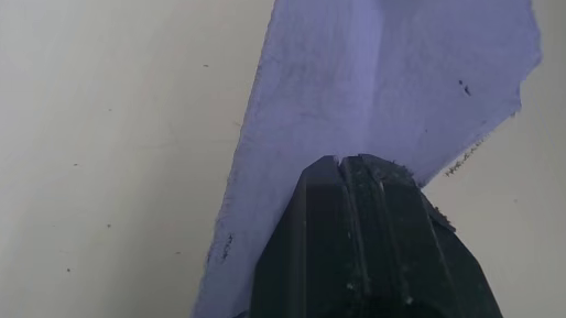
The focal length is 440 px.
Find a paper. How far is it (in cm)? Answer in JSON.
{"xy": [394, 62], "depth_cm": 11.0}
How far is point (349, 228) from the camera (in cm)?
6.4
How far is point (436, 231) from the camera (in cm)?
6.7
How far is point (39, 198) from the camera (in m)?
0.104
